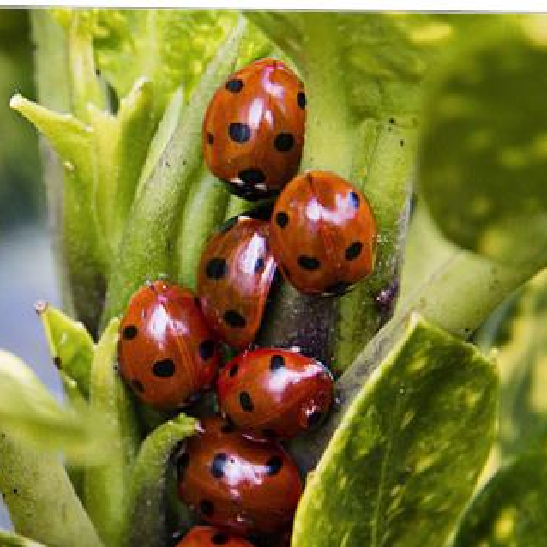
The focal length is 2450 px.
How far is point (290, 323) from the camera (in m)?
0.12
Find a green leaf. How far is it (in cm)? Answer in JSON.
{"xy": [386, 503], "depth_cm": 12.1}
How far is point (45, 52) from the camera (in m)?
0.13
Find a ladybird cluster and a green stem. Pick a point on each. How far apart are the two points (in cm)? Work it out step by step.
Ladybird cluster: at (227, 348), depth ≈ 12.4 cm
Green stem: at (438, 306), depth ≈ 11.9 cm
Difference in the image plane ≈ 1.0 cm
Depth difference = 12.4 − 11.9 = 0.5 cm
Distance = √(difference in the image plane² + depth difference²) = √(1.0² + 0.5²) = 1.1 cm
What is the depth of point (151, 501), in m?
0.12
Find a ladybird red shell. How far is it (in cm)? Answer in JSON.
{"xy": [256, 129], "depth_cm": 11.9}
